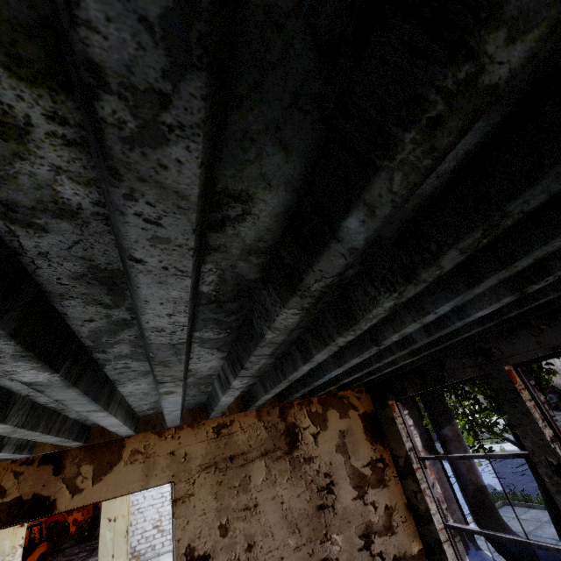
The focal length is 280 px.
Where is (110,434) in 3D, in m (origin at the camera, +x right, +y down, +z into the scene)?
(-2.10, 1.90, 3.46)

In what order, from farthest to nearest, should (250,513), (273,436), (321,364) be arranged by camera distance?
(273,436), (250,513), (321,364)

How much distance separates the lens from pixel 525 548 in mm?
5566

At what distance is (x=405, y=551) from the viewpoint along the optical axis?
3.83 m

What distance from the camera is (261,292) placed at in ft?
4.17

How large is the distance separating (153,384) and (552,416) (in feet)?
12.3

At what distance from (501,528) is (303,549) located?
5.48 metres

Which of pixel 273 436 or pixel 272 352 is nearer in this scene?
pixel 272 352

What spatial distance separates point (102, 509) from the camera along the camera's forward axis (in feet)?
53.7

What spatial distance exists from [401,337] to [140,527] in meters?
22.2

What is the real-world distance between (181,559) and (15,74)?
445cm

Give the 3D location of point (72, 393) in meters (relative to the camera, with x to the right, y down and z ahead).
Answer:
(-1.12, 0.60, 1.51)

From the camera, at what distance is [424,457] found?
3.99 m

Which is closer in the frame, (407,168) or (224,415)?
(407,168)

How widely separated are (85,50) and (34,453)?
14.6 ft

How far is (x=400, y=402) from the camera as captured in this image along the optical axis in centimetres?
446

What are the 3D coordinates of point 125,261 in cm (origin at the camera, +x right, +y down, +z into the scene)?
(-42, -5, 76)

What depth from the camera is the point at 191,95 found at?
16.0 inches

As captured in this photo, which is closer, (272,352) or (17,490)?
(272,352)

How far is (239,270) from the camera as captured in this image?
1.14 m

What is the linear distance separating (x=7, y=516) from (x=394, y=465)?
488cm

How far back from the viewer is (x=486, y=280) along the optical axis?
1.42 meters

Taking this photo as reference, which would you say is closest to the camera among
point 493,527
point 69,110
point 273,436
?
point 69,110
